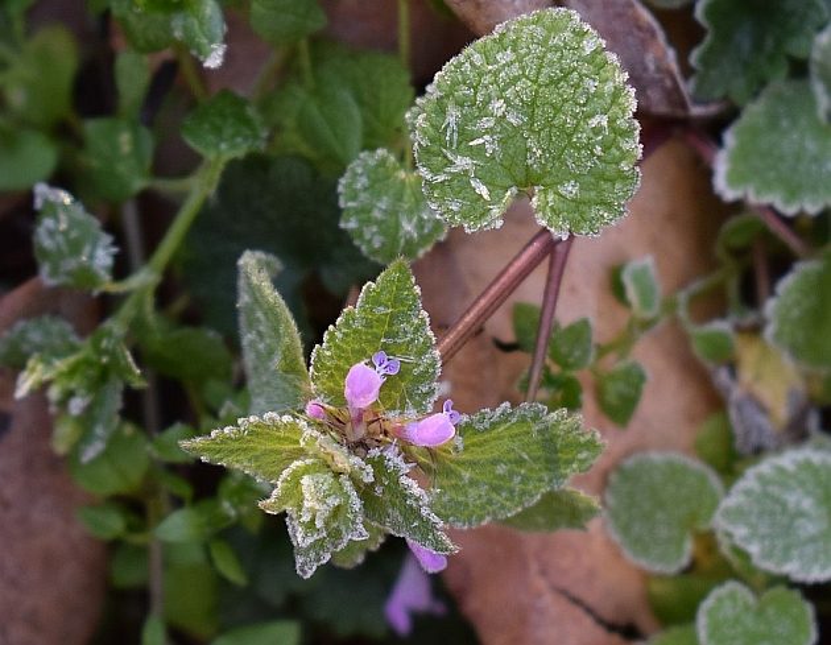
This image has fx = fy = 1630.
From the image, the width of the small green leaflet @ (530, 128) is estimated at 0.022 metres.
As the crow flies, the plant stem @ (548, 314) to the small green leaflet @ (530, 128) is 0.024 metres.
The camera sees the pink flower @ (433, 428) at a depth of 0.153 metres.
